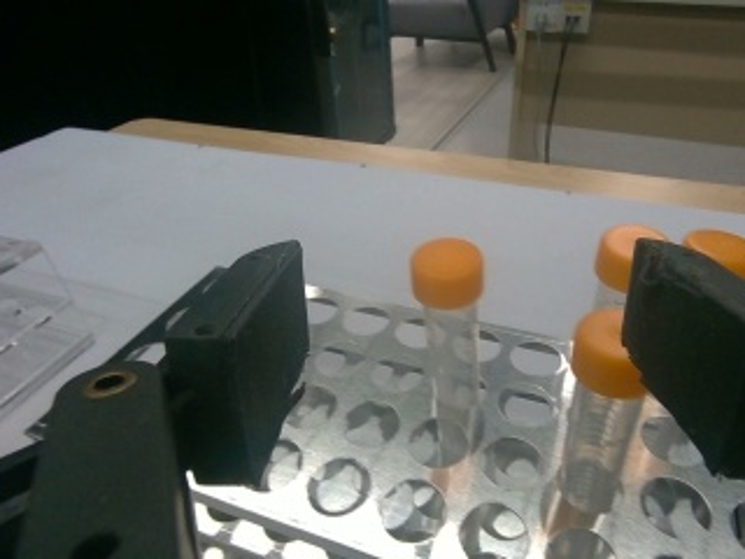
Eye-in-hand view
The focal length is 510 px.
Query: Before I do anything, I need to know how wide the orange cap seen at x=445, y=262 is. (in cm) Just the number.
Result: 1.9
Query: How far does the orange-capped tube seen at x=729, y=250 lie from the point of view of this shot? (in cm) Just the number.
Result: 14.5
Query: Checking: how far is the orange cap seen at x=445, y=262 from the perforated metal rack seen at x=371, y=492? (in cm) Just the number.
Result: 7.0
